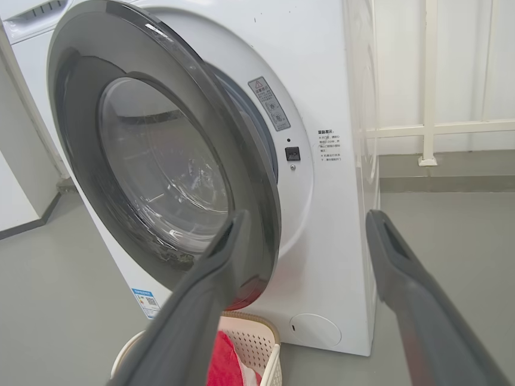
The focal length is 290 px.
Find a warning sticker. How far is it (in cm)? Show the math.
Location: (258, 85)
Opposite edges: (255, 79), (285, 129)
Size in the image = √((285 − 255)² + (129 − 79)²) = 58 px
Actual size ≈ 8.1 cm
Depth = focal length × actual size ÷ size in the image = 290 × 8.1 ÷ 58 = 40.5 cm
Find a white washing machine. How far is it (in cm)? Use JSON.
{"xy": [202, 83], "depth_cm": 29.1}
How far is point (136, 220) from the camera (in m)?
0.55
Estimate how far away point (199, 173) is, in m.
0.53
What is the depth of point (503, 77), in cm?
101.8
